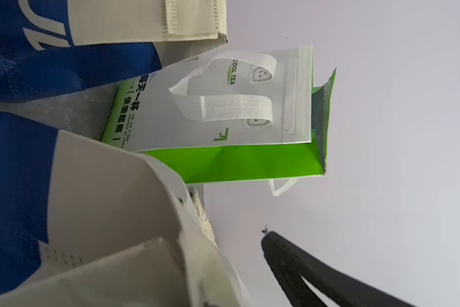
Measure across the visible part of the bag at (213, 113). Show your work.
Actual size: about 27.4 cm
Opposite edges: (114, 104), (327, 124)
Size in pixels = sqrt((327 - 114)^2 + (124 - 104)^2) = 214 px
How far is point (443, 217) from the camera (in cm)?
60.4
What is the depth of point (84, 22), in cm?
19.0
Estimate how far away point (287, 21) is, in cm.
73.6
